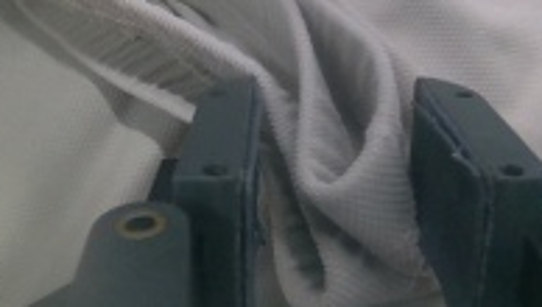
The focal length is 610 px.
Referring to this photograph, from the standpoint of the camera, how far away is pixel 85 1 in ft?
0.42

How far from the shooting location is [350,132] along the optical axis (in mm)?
117

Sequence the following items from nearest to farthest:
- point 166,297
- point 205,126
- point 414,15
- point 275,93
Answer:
point 166,297, point 205,126, point 275,93, point 414,15

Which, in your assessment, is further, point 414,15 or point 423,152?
point 414,15

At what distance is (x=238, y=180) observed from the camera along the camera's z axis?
2.85 inches

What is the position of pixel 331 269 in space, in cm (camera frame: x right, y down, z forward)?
(0.9, 1.8, 9.7)

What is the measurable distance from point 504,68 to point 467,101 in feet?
0.15

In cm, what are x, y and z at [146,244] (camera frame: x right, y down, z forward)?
(-1.3, 1.0, 6.6)

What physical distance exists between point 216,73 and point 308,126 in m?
0.03

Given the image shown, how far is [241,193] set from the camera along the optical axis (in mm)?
72

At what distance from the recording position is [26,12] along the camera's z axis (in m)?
0.14

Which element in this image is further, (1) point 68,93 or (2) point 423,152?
(1) point 68,93

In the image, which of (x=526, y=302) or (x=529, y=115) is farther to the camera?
(x=529, y=115)

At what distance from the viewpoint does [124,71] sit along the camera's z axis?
13.0 centimetres

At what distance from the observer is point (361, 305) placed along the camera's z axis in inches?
3.80

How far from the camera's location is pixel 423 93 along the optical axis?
0.09 m

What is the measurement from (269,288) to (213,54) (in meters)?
0.05

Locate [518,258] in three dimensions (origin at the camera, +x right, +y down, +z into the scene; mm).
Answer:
(30, 12, 74)

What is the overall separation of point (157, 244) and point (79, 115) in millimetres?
68

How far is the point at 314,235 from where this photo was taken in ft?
0.33

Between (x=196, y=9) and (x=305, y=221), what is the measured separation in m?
0.06

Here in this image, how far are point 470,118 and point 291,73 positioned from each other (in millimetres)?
41

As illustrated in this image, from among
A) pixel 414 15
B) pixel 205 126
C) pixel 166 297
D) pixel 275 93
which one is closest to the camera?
pixel 166 297
